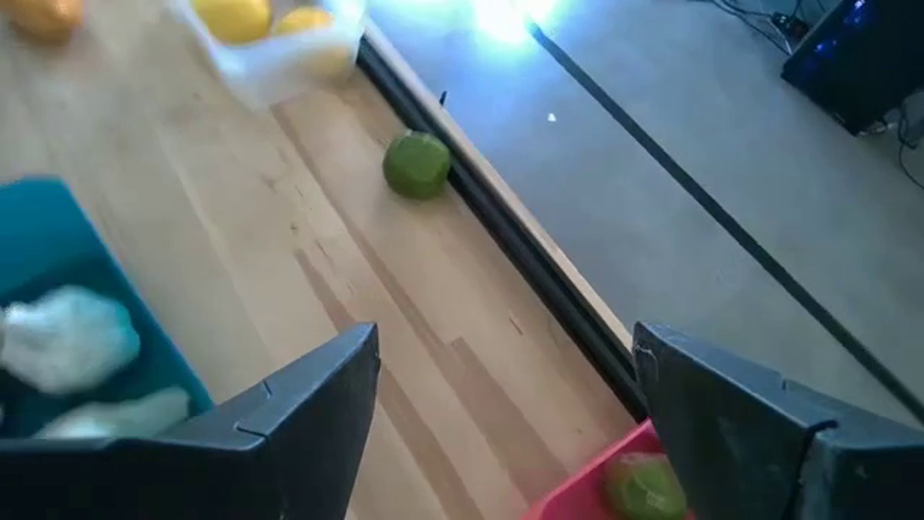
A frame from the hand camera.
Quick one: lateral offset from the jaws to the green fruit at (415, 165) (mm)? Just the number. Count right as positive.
-54

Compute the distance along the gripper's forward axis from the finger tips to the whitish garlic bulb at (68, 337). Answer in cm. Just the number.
11.3

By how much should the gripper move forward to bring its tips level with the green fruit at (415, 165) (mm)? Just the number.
263

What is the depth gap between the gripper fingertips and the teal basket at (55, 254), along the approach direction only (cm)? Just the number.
17.4

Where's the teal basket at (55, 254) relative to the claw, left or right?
left

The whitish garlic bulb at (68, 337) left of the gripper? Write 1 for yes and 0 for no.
1

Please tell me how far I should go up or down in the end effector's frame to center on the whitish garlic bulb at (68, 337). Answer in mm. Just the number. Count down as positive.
65

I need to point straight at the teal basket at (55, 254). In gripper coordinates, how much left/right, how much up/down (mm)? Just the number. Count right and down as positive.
(-269, 42)

